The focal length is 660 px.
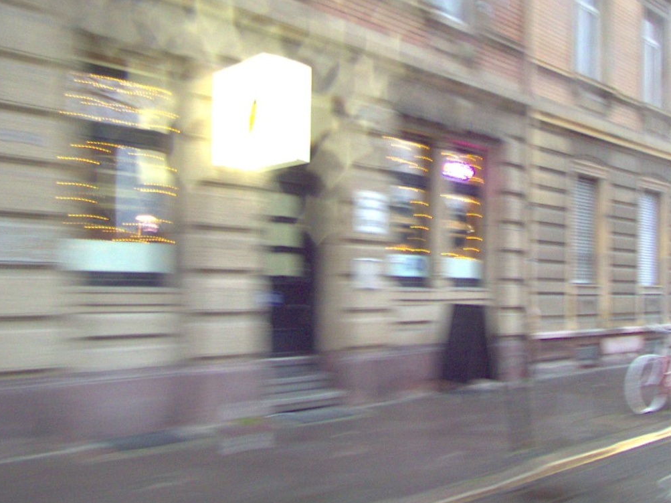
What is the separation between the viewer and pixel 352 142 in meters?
8.22

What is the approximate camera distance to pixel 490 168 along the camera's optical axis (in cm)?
1039

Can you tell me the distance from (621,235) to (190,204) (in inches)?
351

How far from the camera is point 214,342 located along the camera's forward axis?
22.6ft

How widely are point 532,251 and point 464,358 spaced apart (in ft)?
8.14

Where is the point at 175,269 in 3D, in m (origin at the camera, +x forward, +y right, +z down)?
(6.99, -1.67, 0.19)

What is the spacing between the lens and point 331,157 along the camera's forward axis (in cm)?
833

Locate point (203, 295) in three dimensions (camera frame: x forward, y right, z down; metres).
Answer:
(6.82, -1.35, 0.44)

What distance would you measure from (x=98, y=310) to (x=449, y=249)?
6.73m

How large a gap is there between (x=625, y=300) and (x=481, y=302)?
16.7 feet

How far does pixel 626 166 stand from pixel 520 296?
4.25m

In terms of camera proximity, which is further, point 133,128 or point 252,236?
point 252,236

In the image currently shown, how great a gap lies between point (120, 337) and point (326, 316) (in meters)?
2.66

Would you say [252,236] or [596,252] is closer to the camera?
[252,236]

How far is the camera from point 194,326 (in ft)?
22.6

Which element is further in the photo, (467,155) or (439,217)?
(467,155)

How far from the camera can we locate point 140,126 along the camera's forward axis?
272 inches

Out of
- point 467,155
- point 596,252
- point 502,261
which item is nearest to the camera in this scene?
point 502,261

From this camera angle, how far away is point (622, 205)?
12.5m

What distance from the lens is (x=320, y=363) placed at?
839cm

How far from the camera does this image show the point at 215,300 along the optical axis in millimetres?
6896

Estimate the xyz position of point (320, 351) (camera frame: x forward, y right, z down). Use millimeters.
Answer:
(8401, -190, 1227)

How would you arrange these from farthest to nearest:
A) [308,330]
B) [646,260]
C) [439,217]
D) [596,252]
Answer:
[646,260], [596,252], [439,217], [308,330]
